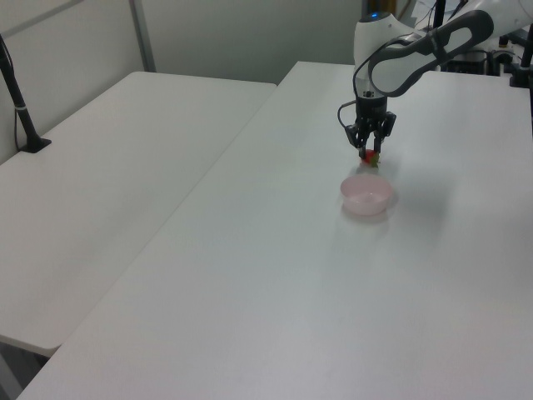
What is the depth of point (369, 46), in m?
1.104
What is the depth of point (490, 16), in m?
0.900
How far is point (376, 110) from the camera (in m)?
1.202
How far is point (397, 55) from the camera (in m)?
1.001
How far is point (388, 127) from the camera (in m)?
1.284
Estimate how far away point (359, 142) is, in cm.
127.4
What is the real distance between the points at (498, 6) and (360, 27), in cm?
29.3
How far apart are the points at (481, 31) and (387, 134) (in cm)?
41.5
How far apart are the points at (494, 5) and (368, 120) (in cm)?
40.6
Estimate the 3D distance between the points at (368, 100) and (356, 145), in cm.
12.2
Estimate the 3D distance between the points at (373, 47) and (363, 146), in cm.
26.1
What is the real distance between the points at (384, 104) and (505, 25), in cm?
34.3
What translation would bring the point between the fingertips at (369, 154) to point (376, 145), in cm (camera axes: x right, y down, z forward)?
1.8, -2.3, -0.6
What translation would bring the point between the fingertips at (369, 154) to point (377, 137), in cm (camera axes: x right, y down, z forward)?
1.7, -4.3, -2.1
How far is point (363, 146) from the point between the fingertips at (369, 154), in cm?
5.3
